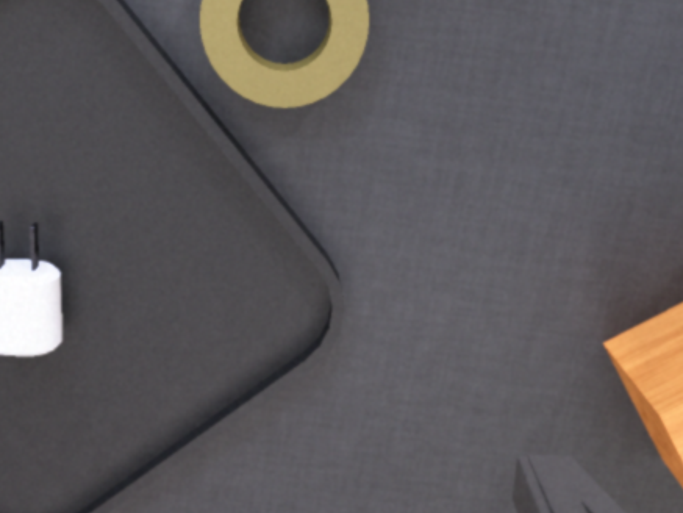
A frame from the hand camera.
- Estimate the distance that separates the tray @ column 113, row 215 and the plug @ column 19, row 302.
- 5 cm
- Find the depth of the plug @ column 19, row 302.
- 34 cm
- Compute the depth of the spot at column 280, row 130 in camera coordinates.
- 36 cm
